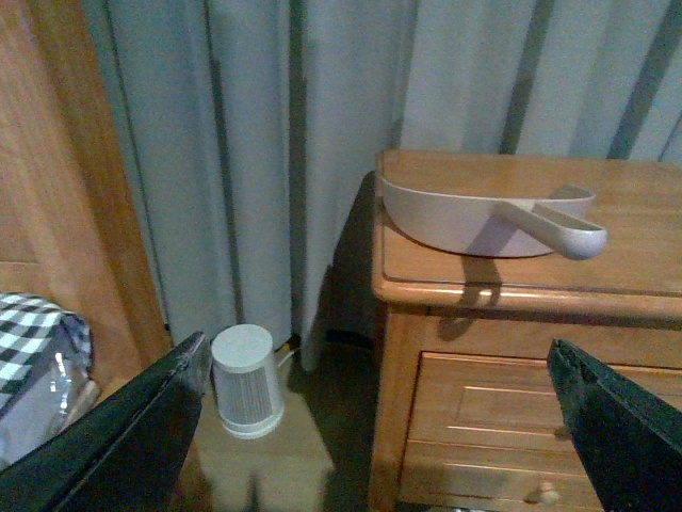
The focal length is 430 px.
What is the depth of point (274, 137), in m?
0.726
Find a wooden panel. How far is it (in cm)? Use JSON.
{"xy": [52, 159], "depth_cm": 29.2}
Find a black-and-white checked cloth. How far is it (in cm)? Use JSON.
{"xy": [33, 331], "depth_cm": 31.2}
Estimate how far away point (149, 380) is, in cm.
8.3
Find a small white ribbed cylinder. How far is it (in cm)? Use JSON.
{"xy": [247, 380], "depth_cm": 76.0}
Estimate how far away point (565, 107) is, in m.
0.671
